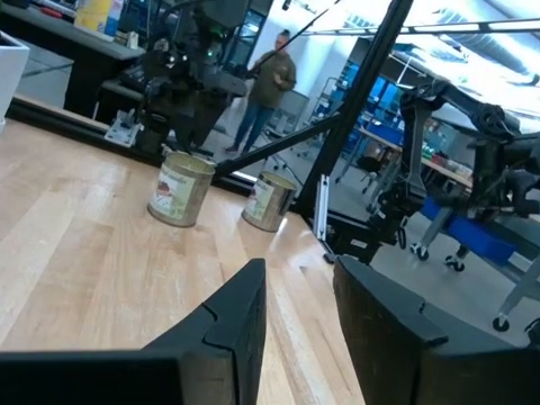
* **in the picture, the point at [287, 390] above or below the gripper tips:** below
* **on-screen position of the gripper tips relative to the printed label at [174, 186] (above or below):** below
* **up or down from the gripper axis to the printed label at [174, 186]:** down
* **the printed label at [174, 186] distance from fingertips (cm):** 42.7
